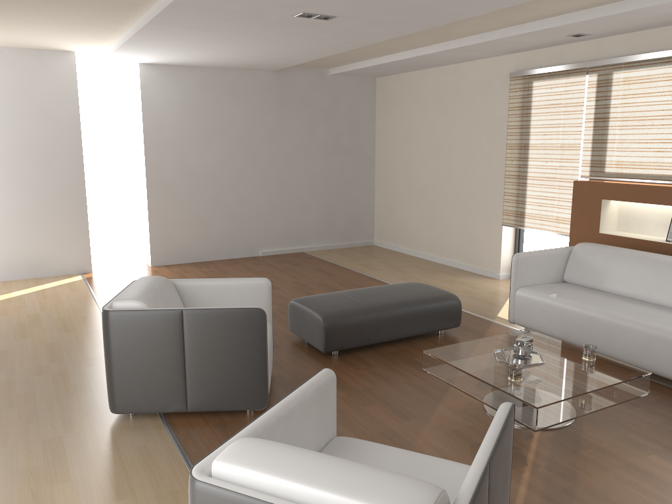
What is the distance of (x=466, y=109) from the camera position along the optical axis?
7.01m

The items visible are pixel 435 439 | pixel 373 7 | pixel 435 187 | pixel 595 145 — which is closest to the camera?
pixel 435 439

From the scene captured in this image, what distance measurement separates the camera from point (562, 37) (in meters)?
5.31

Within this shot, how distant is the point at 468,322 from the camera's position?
514 cm

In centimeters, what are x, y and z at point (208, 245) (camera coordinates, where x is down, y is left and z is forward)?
(-9, 171, 780)

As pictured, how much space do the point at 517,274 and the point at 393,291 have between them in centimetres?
104

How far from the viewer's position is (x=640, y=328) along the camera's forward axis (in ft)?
12.7

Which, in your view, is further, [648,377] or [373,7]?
[373,7]

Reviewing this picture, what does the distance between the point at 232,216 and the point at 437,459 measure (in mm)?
6111

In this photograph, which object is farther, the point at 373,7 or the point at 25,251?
the point at 25,251

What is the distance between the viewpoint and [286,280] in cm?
672

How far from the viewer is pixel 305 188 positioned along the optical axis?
329 inches

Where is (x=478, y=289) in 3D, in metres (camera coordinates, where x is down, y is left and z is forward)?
(0.41, -1.54, 6.29)

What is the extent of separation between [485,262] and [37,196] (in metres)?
5.29

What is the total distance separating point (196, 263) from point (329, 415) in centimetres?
567

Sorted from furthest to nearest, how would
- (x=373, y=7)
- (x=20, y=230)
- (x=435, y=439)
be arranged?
(x=20, y=230), (x=373, y=7), (x=435, y=439)

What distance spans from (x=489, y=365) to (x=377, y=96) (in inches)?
239

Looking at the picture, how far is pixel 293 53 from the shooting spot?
6.28 m

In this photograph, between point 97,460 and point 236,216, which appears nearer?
point 97,460

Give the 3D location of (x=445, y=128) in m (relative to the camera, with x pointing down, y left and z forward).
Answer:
(-1.56, -1.39, 7.37)

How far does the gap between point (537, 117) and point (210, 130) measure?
4.03m

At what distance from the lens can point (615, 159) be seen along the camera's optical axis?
5.33m

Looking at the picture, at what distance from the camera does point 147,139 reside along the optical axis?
23.6 feet
